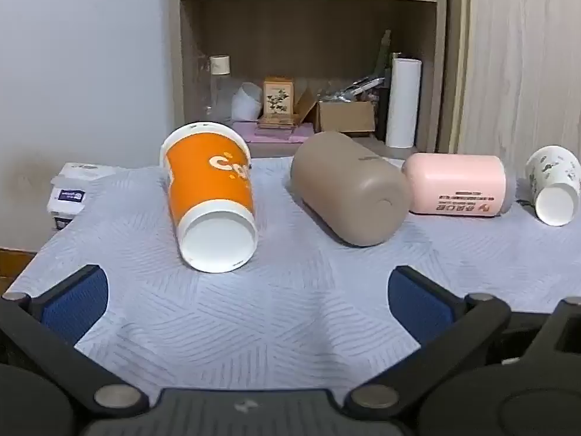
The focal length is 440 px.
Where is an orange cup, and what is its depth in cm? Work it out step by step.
Location: (207, 158)
Edges: (169, 204), (251, 190)
Apparent size = √((251 - 169)² + (204 - 190)²) = 83 px
True size ≈ 6.6 cm
Depth = focal length × true size / apparent size = 440 × 6.6 / 83 = 35.0 cm
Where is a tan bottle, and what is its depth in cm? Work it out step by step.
Location: (347, 184)
Edges: (326, 223), (371, 152)
Apparent size = √((371 - 326)² + (223 - 152)²) = 84 px
True size ≈ 7.0 cm
Depth = focal length × true size / apparent size = 440 × 7.0 / 84 = 36.7 cm
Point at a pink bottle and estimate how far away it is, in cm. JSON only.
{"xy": [448, 184], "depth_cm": 38.3}
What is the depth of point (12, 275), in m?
1.431
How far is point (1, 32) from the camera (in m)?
1.113
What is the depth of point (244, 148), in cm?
42.7
